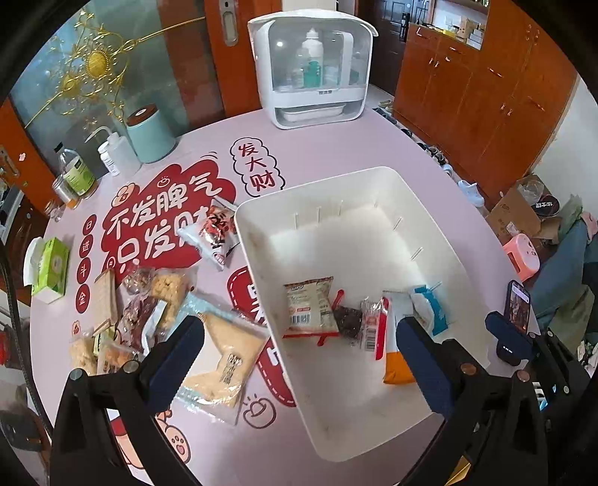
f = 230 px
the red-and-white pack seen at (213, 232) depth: 305 millimetres
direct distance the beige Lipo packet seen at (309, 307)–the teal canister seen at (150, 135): 523 millimetres
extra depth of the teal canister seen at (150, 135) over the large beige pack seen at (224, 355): 162 millimetres
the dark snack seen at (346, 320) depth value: 279 millimetres
